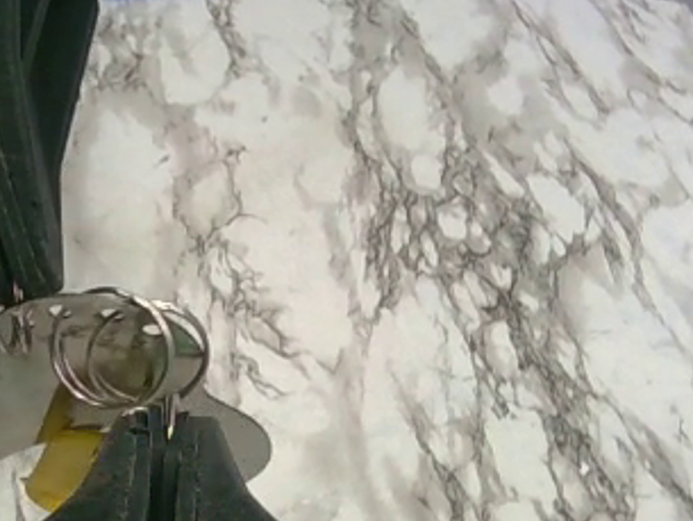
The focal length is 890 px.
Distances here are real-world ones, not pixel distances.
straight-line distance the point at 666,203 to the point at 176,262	40.0 centimetres
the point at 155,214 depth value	50.4 centimetres
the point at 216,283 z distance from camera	49.4 centimetres
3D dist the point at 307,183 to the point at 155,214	10.8 centimetres
